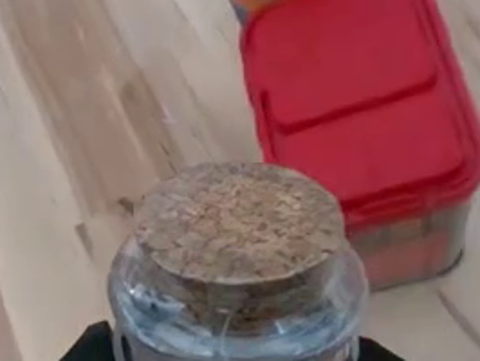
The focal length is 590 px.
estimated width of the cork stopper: 3 centimeters
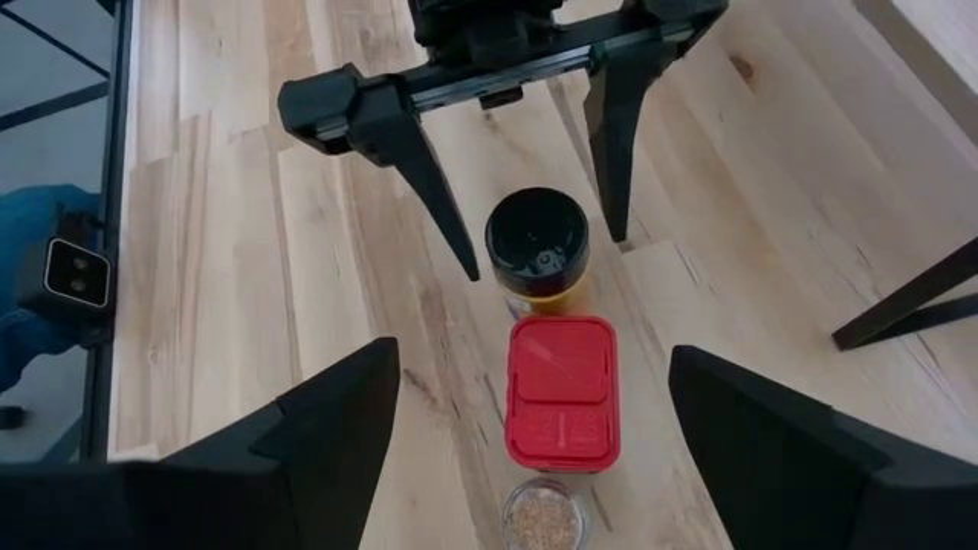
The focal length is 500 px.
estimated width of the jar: 4 centimeters
